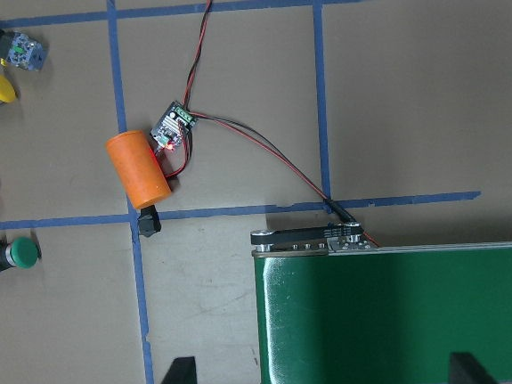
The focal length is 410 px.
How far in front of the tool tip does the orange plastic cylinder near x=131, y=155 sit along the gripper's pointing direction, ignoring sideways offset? Around 12.2 in to go.
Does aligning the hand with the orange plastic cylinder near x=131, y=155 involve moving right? Nope
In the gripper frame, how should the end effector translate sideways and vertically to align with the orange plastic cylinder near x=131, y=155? The gripper should go 7.4 in to the left and 3.5 in up.
